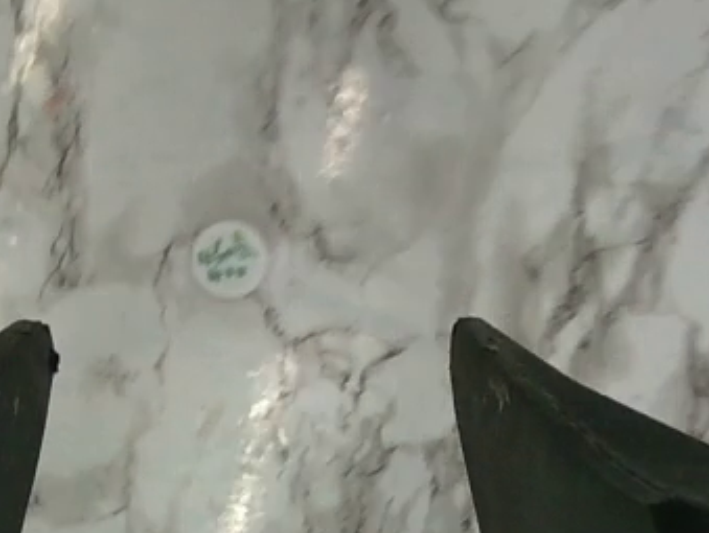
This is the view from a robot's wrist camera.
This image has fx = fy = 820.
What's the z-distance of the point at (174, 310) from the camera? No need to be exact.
Approximately 0.31 meters.
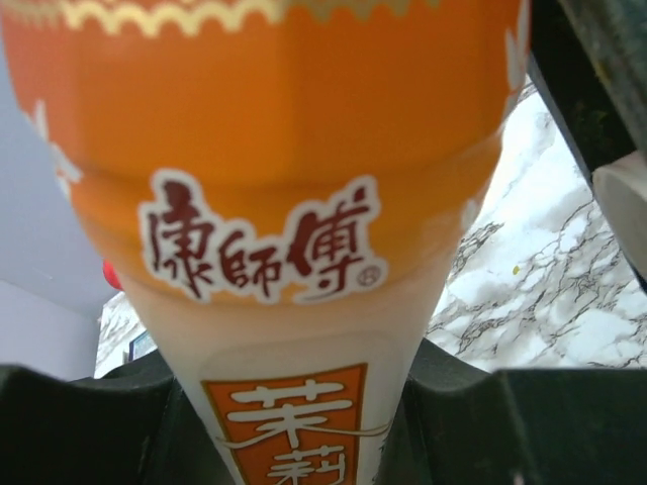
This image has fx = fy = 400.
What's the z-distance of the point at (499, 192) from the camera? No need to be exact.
Approximately 0.37 meters.
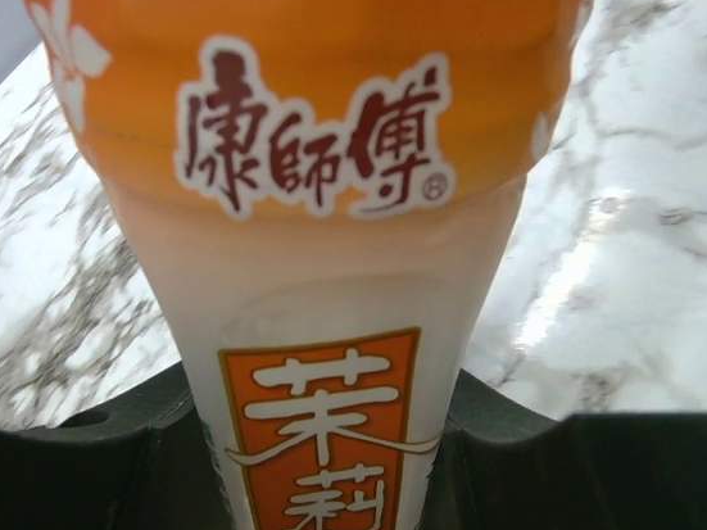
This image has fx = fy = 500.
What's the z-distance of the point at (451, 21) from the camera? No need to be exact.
Approximately 0.05 meters.
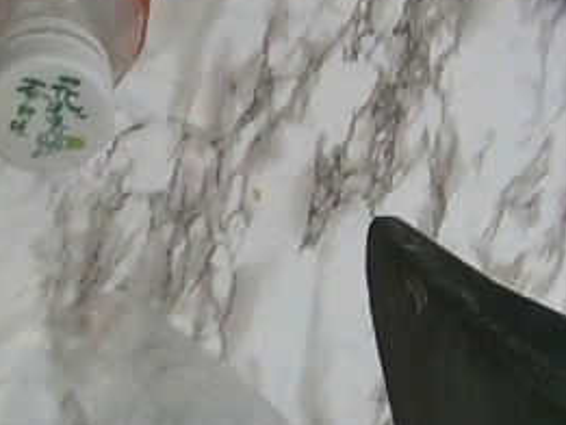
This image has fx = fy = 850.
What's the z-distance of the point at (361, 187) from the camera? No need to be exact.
Approximately 0.56 meters.
